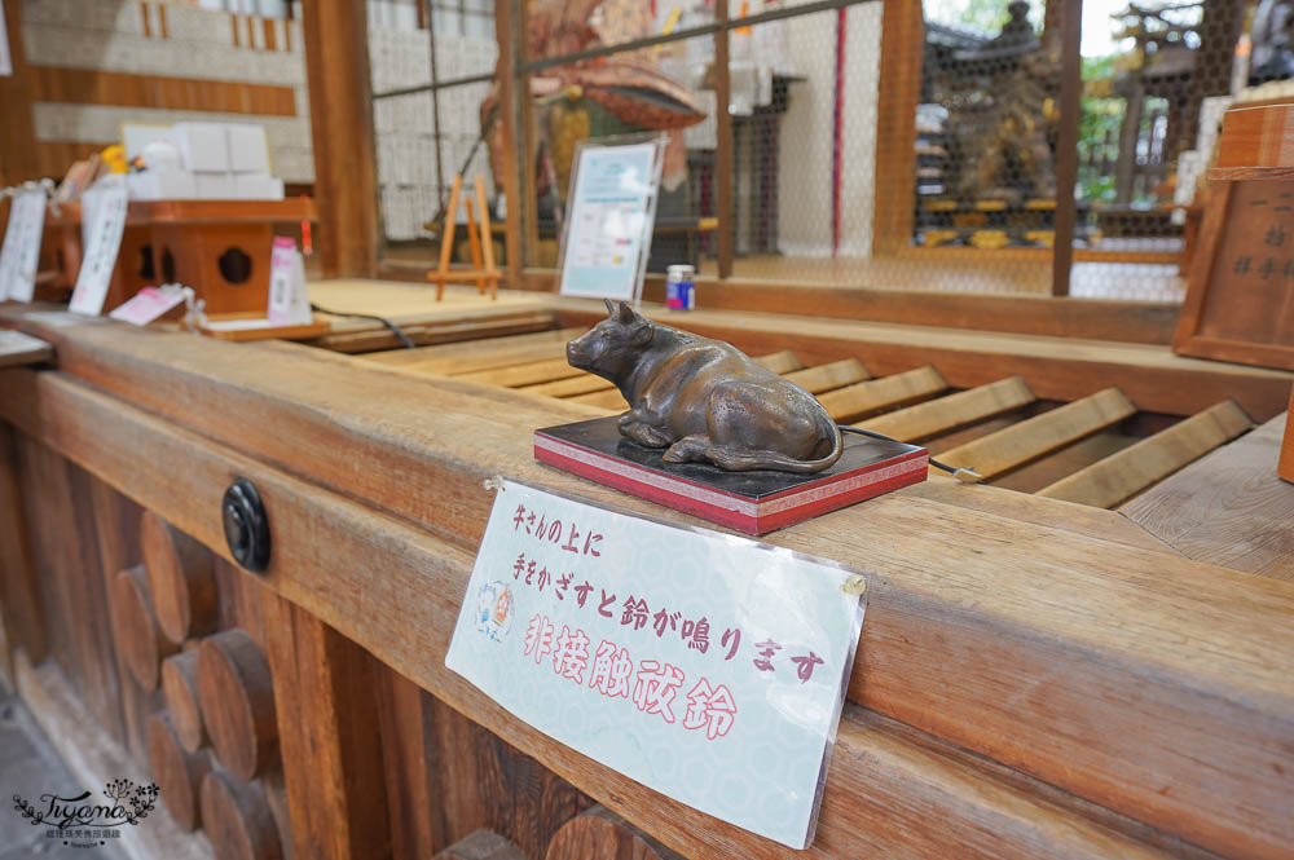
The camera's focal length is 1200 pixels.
What's the straight distance from the paper tag located at 663,652 over to the bronze ox statue located at 704,398 (centimetres)?
20.5 centimetres.
What would the paper tag located at 663,652 measure tip to tip (centimetres)?
27.9 centimetres.
What distance separates the paper tag located at 663,652 from the camera (centimetres)?
84.4 centimetres.
What's the range from the camera to the bronze ox statue (centimetres)?
93.4 centimetres.
